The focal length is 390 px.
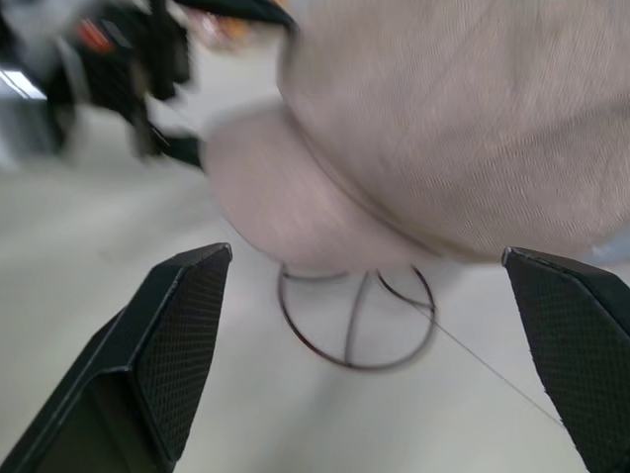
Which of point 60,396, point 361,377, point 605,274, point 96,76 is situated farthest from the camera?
point 361,377

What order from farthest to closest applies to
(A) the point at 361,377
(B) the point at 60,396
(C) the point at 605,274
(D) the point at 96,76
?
1. (A) the point at 361,377
2. (D) the point at 96,76
3. (C) the point at 605,274
4. (B) the point at 60,396

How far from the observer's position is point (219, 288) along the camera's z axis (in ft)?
0.31

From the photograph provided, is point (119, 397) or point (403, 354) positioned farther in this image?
point (403, 354)

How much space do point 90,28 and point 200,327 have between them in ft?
0.61

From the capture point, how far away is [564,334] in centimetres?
7.8

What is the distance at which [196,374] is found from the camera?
79mm

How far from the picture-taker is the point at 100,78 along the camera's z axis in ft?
0.66

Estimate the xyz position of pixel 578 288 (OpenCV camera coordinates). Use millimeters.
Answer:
(49, 10, 73)

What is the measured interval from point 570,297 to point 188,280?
0.242ft

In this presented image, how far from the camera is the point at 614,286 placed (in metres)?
0.07

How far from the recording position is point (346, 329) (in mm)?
353

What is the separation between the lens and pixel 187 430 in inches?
2.93

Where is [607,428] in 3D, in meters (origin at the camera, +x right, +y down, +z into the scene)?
(0.050, 0.033, 0.067)

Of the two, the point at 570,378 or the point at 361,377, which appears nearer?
the point at 570,378

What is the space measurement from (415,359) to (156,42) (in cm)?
31.2

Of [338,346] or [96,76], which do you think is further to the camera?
[338,346]

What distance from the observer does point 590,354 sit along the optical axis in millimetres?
70

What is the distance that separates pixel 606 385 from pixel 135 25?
0.24 metres

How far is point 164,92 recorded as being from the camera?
9.73 inches

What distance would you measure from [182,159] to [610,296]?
0.811 ft

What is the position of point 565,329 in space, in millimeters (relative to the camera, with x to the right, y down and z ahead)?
(50, 18, 78)
